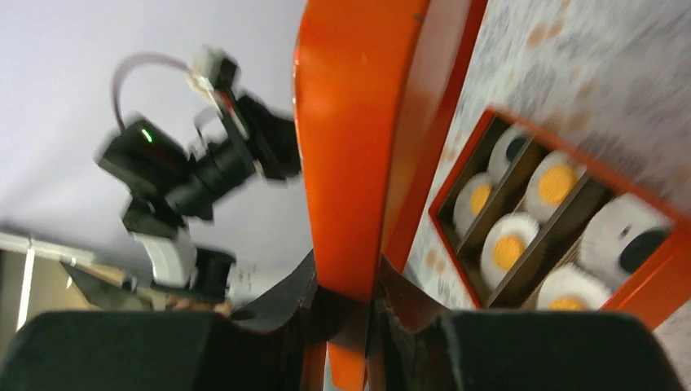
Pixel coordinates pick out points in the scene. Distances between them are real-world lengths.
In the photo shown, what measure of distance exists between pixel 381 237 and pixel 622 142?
0.40m

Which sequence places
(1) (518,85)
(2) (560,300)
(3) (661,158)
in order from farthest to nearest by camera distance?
(1) (518,85) > (2) (560,300) > (3) (661,158)

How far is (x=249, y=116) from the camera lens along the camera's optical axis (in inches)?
14.06

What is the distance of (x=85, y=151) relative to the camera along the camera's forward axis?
796mm

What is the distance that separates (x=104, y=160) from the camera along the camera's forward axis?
34.4cm

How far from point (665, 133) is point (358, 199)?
39.0 cm

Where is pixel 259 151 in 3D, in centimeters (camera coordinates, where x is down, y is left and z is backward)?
(-5.0, 9.1, -36.0)

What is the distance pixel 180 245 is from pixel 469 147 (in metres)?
0.46

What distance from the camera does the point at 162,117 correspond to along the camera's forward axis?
79.2 centimetres

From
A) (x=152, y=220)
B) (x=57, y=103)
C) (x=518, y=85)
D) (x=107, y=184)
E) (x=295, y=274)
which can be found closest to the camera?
(x=295, y=274)

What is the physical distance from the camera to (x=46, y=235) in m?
0.85

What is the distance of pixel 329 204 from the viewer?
73mm

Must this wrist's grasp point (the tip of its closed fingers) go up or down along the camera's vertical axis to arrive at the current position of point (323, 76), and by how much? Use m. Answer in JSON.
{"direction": "up", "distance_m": 0.037}

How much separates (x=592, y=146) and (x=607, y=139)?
0.054 ft

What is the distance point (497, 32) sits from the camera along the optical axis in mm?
660

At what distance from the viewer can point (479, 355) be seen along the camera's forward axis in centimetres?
3.1

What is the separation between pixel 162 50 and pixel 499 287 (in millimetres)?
779

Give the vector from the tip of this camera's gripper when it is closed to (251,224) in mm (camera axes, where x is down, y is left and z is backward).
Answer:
(45, 248, -749)

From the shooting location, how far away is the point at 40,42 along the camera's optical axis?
71.1 centimetres

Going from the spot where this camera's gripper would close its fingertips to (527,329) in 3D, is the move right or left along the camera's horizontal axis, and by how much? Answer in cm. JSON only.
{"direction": "right", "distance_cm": 1.7}

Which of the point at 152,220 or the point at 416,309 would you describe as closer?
the point at 416,309

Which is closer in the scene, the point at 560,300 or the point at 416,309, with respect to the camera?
the point at 416,309

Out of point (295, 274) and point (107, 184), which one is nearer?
point (295, 274)

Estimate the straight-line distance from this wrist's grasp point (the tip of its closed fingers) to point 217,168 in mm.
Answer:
266

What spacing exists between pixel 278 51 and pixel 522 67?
1.609 ft

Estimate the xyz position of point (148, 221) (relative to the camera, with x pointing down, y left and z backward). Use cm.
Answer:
(2.6, 23.1, -40.4)

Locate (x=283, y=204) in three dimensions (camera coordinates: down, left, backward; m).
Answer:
(0.013, 0.164, -0.894)
